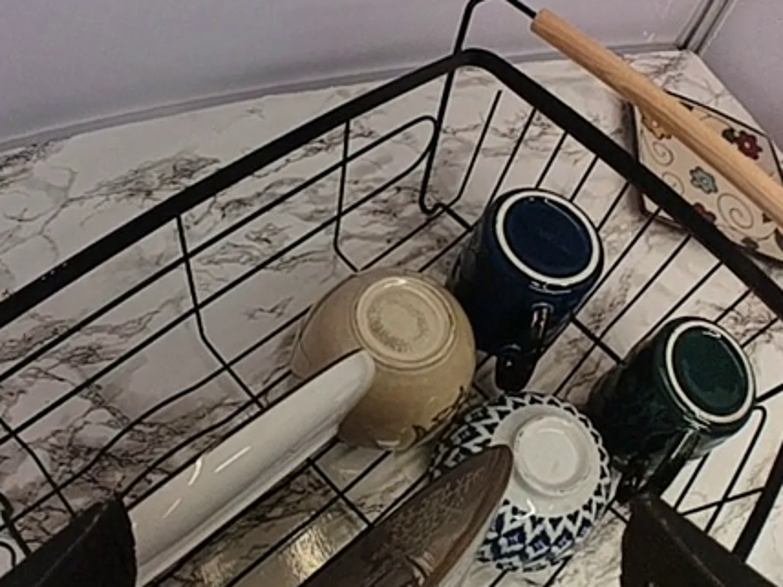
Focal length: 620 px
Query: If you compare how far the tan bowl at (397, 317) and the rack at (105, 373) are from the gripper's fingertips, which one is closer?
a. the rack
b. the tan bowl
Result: b. the tan bowl
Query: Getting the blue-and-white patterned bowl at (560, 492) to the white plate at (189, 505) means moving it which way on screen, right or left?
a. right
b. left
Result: b. left
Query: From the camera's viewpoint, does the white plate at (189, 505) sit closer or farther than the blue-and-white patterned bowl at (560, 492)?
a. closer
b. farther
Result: a. closer
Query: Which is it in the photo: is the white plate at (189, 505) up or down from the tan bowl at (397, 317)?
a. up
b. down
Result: b. down
